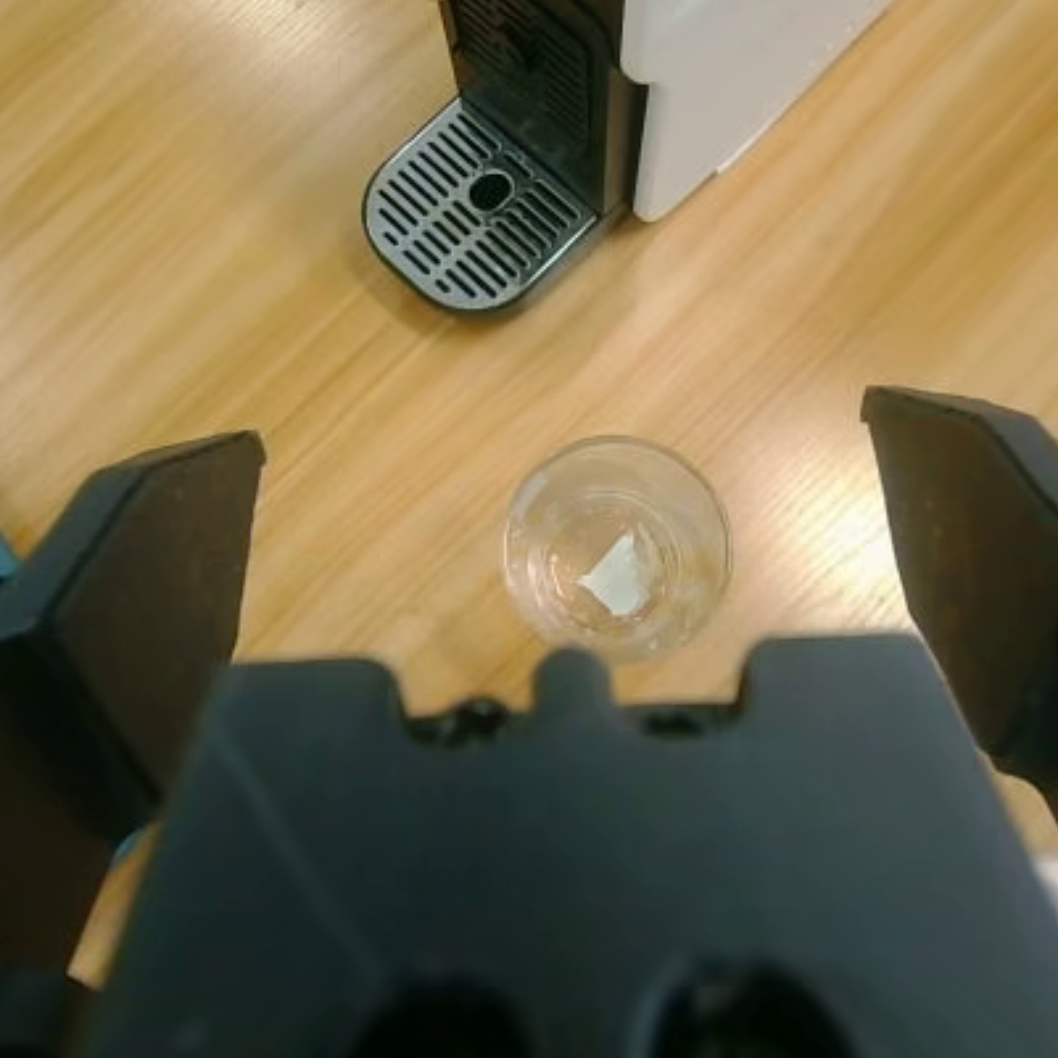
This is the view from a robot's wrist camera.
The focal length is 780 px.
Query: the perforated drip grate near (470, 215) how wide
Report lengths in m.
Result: About 0.083 m, judging by the image.
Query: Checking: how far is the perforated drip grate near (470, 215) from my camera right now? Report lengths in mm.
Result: 326 mm, roughly.
